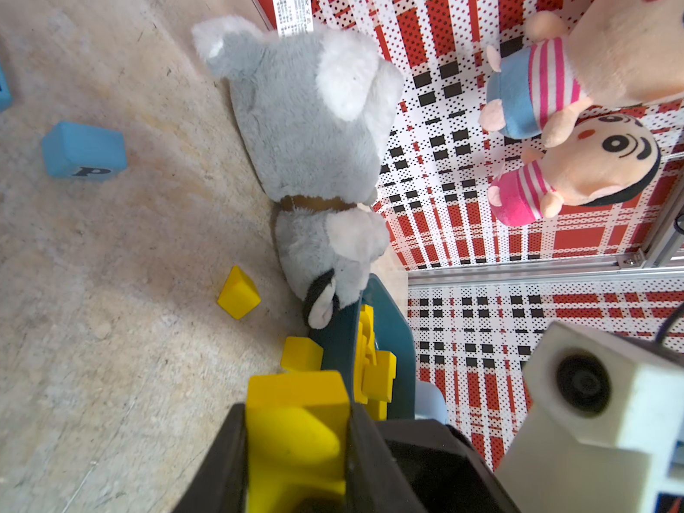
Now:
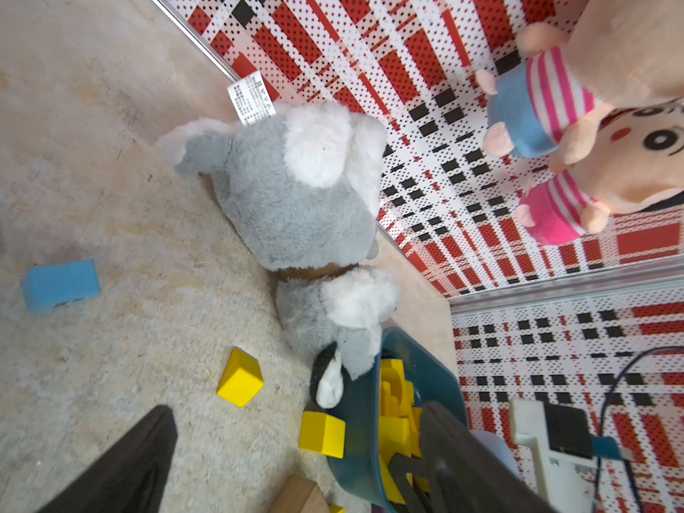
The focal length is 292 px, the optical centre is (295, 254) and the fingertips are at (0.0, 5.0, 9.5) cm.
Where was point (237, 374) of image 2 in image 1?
[238, 287]
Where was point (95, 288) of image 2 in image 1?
[123, 163]
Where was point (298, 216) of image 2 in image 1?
[318, 142]
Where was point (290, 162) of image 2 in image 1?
[321, 84]
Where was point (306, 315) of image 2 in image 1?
[310, 241]
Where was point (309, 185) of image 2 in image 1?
[333, 112]
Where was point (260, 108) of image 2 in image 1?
[300, 21]
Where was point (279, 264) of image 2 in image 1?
[288, 190]
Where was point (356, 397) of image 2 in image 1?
[339, 325]
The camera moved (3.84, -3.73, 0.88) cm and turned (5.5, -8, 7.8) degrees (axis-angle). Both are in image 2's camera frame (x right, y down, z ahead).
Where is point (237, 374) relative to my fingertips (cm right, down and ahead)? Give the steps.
In image 1: (238, 287)
Lens distortion: small, but non-square pixels can throw off triangulation
Estimated depth ≈ 22.9 cm
Right of the camera ≈ -4.6 cm
Down from the camera ≈ 8.9 cm
From the fingertips = (right, down, depth) - fingertips = (-4.6, 8.9, 22.9) - (0.0, 5.0, 9.5) = (-4.6, 3.9, 13.4) cm
Between the fingers? no
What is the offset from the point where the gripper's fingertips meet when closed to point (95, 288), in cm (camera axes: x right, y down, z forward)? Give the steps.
In image 1: (123, 163)
Lens distortion: small
With the camera's turn undone = (123, 163) rotated by (-5.5, 8, -7.8) degrees = (169, 217)
Parallax in x = 169 - 95 = 74 px
Pixels from centre = 169 - 295 = -126 px
Depth = (focal length · move right - pixels from centre · move ahead) / parallax = (292 · 3.84 - (-126) · 0.88) / 74 = (1121.28 - (-110.88)) / 74 = 1232.16 / 74 = 16.7 cm
Right of the camera = (x - centre x) · depth / focal length = (95 - 295) · 16.7 / 292 = -11.4 cm
Down from the camera = (y - centre y) · depth / focal length = (288 - 254) · 16.7 / 292 = 1.9 cm
From the fingertips = (right, down, depth) - fingertips = (-11.4, 1.9, 16.7) - (0.0, 5.0, 9.5) = (-11.4, -3.1, 7.2) cm
Between the fingers? no
